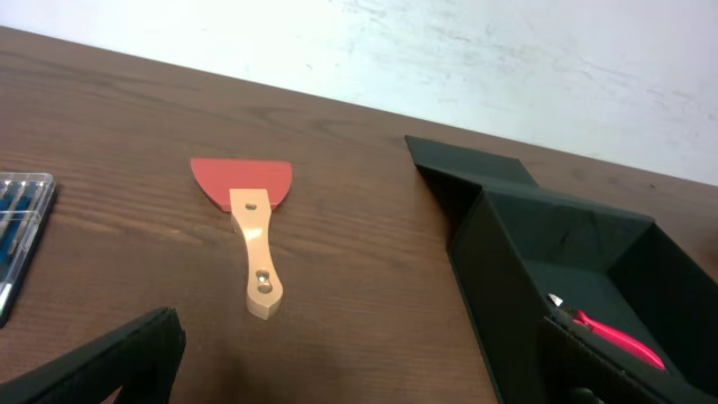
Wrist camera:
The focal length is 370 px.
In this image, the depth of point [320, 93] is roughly 56.8 centimeters.
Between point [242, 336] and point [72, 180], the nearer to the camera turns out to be point [242, 336].
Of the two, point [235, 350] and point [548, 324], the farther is point [235, 350].
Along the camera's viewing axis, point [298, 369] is 23.6 centimeters out.
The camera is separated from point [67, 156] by 33.1 centimeters.
